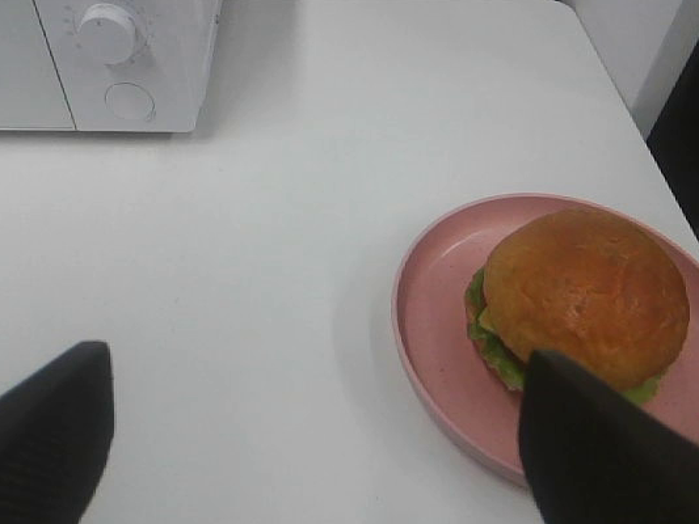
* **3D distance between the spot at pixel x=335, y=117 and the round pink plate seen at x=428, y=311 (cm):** 20
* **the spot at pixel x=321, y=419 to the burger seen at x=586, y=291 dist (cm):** 16
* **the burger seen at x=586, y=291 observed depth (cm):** 32
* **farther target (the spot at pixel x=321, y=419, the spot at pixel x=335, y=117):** spot at pixel x=335, y=117
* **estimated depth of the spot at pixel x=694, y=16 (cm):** 52
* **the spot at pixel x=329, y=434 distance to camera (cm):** 37
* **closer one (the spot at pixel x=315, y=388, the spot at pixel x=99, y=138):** spot at pixel x=315, y=388
